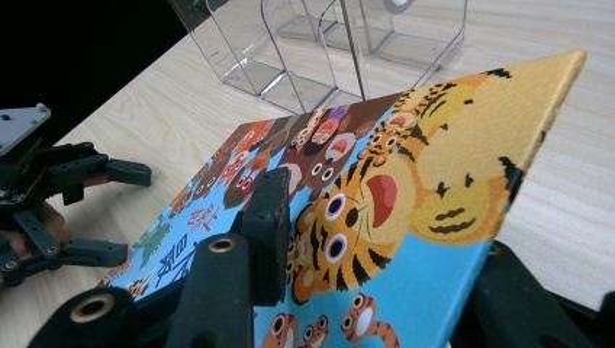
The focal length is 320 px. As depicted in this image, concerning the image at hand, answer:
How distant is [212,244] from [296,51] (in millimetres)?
218

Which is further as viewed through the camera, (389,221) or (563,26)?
(563,26)

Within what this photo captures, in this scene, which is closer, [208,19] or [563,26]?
[563,26]

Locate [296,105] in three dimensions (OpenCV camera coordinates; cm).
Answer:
(-1.1, -6.9, 31.9)

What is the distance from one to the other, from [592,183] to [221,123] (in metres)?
0.316

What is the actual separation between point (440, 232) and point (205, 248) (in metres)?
0.050

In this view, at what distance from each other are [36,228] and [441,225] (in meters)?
0.290

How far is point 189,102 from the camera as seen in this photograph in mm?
390

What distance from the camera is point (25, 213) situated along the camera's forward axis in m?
0.241

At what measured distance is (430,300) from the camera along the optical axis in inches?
2.31

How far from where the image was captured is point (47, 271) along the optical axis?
30.1 cm

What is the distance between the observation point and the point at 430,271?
6.2cm

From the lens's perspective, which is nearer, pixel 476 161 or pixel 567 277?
pixel 476 161

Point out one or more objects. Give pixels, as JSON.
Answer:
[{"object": "clear acrylic three-slot rack", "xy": [341, 44]}]

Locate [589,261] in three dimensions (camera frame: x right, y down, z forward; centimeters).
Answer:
(15.5, 4.8, 17.2)

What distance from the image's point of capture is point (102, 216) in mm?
326

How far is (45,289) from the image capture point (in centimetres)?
28.9

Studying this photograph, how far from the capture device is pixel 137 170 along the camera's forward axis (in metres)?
0.312
